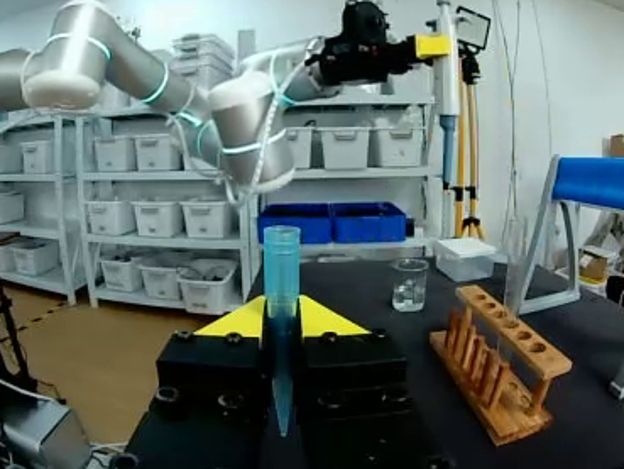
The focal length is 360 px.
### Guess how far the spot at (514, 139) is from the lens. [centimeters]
247.5 centimeters

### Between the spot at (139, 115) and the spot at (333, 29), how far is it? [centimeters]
155.3 centimeters

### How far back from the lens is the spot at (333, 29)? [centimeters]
231.6 centimeters

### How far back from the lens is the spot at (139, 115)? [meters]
2.144 meters

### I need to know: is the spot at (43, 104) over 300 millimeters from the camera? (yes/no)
yes

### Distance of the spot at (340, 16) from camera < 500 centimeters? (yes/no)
yes

